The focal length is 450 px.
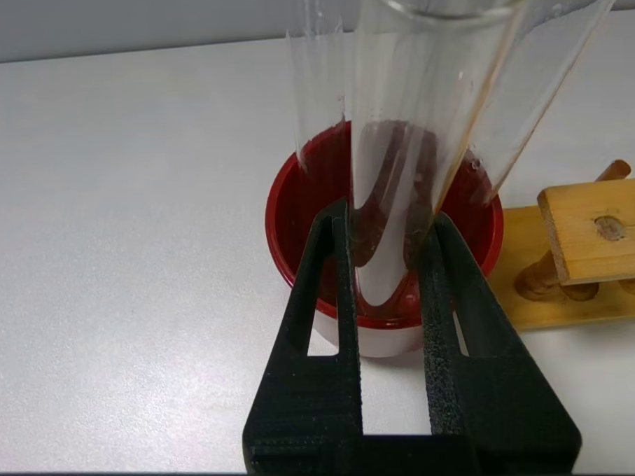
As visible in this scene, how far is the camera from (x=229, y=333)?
234mm

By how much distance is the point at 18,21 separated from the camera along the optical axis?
0.31m

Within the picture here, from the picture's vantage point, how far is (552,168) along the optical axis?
257mm

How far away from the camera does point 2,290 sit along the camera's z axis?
0.26 metres

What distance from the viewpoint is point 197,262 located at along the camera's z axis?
0.25 m

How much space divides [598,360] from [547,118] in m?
0.15

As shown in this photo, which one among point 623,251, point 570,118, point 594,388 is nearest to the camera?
point 623,251

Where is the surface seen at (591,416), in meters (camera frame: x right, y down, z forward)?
(0.127, 0.082, 0.202)

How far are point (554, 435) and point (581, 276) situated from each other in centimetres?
9.4

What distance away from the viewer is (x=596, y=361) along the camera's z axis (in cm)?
21.1

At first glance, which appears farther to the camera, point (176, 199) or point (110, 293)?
point (176, 199)

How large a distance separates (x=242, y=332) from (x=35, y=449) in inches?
4.28

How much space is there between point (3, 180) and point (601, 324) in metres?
0.35

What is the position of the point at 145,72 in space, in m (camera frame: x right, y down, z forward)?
(-0.118, -0.115, 0.317)

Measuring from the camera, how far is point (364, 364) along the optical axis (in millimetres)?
221

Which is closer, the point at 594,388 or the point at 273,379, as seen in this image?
the point at 273,379

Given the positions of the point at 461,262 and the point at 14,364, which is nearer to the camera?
the point at 461,262

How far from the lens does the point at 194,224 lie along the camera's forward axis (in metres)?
0.26

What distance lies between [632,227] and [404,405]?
0.407 ft

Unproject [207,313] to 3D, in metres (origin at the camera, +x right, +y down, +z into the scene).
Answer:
(-0.057, 0.040, 0.240)

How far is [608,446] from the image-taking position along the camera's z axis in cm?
19.6

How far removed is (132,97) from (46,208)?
9.2 cm

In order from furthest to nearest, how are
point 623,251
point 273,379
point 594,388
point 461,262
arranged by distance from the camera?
point 594,388, point 623,251, point 461,262, point 273,379
